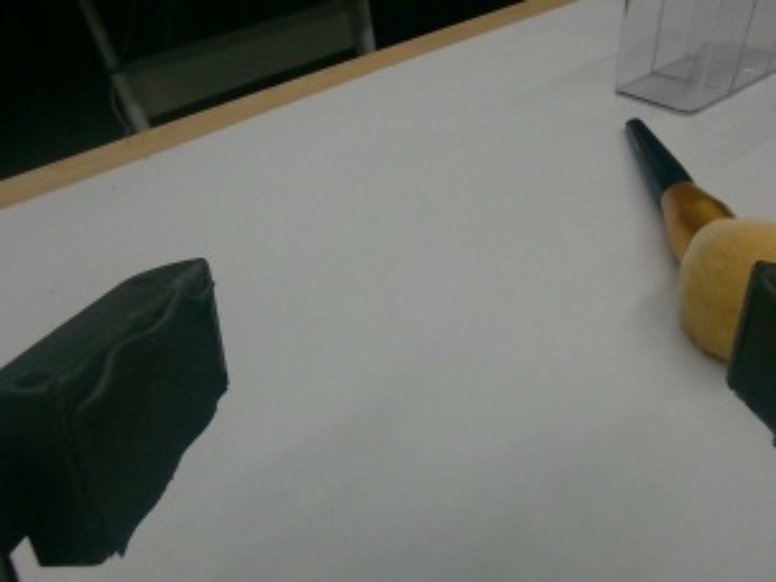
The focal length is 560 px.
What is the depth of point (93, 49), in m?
1.42
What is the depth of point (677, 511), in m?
0.16
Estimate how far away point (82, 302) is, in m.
0.26
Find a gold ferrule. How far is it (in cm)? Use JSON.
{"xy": [693, 210], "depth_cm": 22.4}
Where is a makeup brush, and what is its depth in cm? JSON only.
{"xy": [718, 243], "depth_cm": 18.6}
